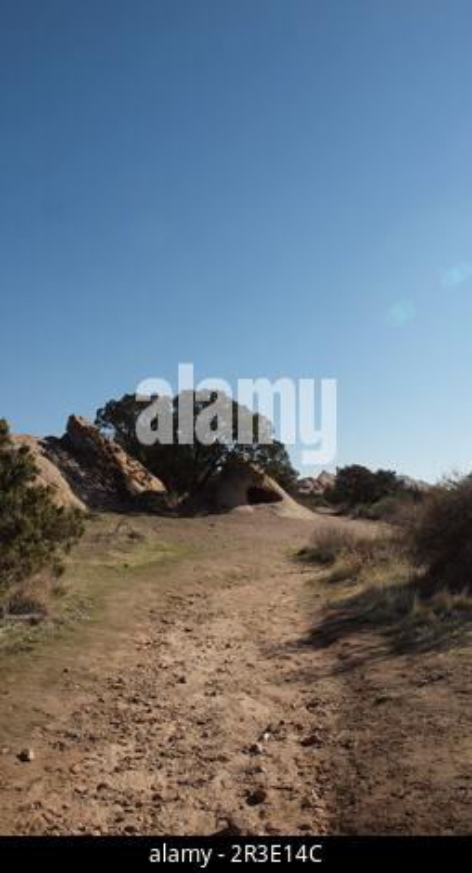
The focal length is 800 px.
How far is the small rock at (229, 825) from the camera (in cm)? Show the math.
Edges: (213, 833), (249, 832)
Real span ≈ 22.8 cm
Span in pixels = √((249 − 213)² + (833 − 832)²) = 36 px
Distance = focal length × real span ÷ span in pixels = 800 × 22.8 ÷ 36 = 506.7 cm
